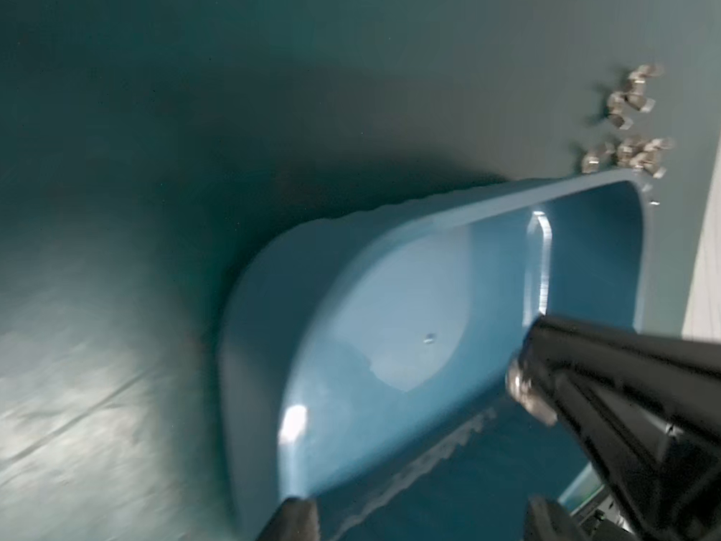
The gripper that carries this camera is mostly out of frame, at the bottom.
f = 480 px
how far do I still have to push forward to be even with the nut at (522,384)
Options: 4.2 centimeters | 14.4 centimeters | 2.3 centimeters | 7.8 centimeters
=> 7.8 centimeters
What's the left-right separation from the fingertips to the nut at (522,384)?
Options: right: 3.6 centimeters | left: 3.6 centimeters
=> right: 3.6 centimeters
